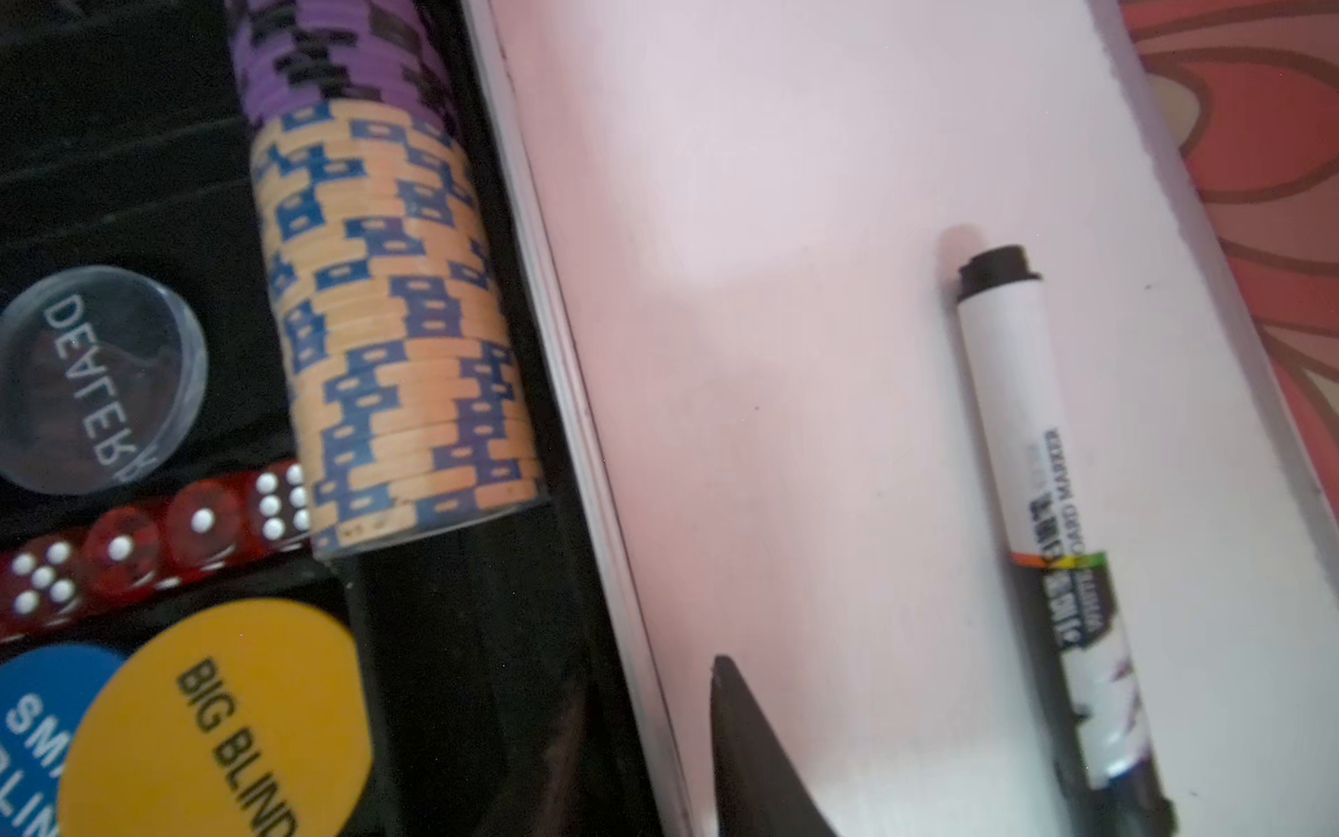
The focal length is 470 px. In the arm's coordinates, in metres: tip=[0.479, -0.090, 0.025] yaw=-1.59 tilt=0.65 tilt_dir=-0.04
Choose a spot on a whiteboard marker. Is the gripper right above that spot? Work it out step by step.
Whiteboard marker: pixel (1036, 508)
Where the gripper would land: (652, 686)
Error right in the picture: about 0.086 m
Error up in the picture: about 0.034 m
Picture right, in the arm's axes = (cos(yaw), sin(yaw)) = (cos(-1.59), sin(-1.59)) = (-0.019, -1.000)
Picture up, in the arm's axes = (-sin(yaw), cos(yaw)) = (1.000, -0.019)
Move = error right * picture right + error up * picture up = 0.086 * (-0.019, -1.000) + 0.034 * (1.000, -0.019) = (0.032, -0.087) m
Goal = tip + move = (0.479, -0.090) + (0.032, -0.087) = (0.511, -0.177) m
Distance to move = sqrt(0.032^2 + (-0.087)^2) = 0.093 m
Lined up (within 0.02 m)? 0.093 >= 0.02, so no
